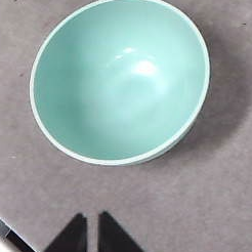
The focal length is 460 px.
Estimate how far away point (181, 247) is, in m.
0.31
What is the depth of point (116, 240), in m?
0.10
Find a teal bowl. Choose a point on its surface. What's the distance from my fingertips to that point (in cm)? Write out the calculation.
Where the fingertips would meet: at (93, 228), depth ≈ 12.3 cm
Teal bowl: at (120, 78), depth ≈ 35.9 cm
Ahead = object depth - fingertip depth = 35.9 - 12.3 = 23.6 cm
Right of the fingertips ≈ 2.3 cm
Down from the fingertips ≈ -6.0 cm
Distance = √(ahead² + right² + down²) = √(23.6² + 2.3² + (-6.0)²) = 24.5 cm
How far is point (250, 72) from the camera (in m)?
0.33
